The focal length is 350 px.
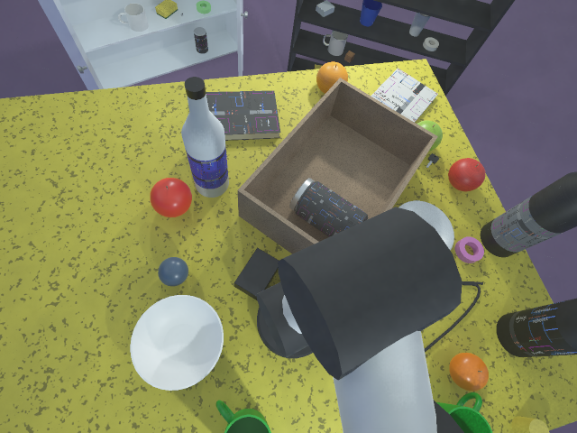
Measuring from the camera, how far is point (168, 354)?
2.100 ft

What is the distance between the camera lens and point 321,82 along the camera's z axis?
2.946 ft

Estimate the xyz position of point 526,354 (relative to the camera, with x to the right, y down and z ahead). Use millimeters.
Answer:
(466, 272, 684)

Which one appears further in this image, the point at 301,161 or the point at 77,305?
the point at 301,161

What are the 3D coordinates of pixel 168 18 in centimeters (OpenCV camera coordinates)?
(-58.2, -95.7, 168.5)

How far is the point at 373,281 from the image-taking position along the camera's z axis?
0.26 m

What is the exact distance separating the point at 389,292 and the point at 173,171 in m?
0.66

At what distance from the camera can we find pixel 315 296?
0.25 meters

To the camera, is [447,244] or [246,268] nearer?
[246,268]

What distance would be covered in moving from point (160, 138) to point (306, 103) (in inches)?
15.09

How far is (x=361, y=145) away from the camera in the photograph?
2.903 feet

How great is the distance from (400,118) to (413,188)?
0.571 feet

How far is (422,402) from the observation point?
0.909 feet

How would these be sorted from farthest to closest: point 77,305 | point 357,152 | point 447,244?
point 357,152
point 447,244
point 77,305

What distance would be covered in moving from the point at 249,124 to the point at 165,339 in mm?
511

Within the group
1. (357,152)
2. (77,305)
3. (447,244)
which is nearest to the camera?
(77,305)

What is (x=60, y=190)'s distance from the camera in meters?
0.75

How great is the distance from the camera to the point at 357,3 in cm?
229.6

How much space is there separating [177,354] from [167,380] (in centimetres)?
4.8

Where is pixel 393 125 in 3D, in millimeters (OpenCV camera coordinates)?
(245, -212, 813)

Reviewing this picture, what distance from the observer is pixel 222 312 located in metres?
0.69

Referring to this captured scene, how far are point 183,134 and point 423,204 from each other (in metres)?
0.55
